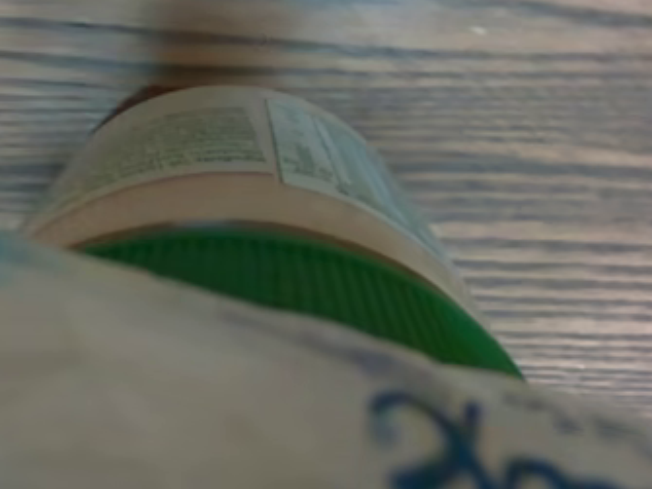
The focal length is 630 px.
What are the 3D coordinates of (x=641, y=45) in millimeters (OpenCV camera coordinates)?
(58, -38, 129)

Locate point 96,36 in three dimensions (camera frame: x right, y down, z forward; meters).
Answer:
(-0.042, -0.038, 0.109)

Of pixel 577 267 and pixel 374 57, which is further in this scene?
pixel 577 267

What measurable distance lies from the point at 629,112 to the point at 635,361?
0.057 meters

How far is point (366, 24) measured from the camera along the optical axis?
0.387 ft

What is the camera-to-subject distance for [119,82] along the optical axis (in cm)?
11.3

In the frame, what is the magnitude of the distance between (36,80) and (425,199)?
0.261 feet

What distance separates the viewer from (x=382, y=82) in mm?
122

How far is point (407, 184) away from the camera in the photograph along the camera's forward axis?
0.131m

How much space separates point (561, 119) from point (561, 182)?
0.042ft

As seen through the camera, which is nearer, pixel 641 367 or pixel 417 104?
pixel 417 104

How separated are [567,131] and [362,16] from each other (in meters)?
0.047

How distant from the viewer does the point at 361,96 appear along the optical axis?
12.3cm

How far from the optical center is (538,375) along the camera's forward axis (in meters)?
0.153

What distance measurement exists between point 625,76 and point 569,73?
0.037 ft

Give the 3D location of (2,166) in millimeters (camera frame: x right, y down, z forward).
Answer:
(-63, -15, 114)

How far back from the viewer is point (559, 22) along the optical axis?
125 millimetres

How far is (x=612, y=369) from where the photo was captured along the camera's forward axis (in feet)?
0.512

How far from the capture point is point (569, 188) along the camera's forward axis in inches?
5.41

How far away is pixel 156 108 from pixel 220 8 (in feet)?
0.074

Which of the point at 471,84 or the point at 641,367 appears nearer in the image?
the point at 471,84
